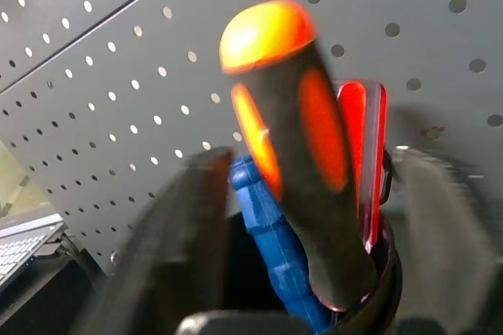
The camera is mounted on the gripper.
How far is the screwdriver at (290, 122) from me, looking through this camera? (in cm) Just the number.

8.9

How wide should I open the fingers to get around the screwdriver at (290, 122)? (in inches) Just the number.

0.9

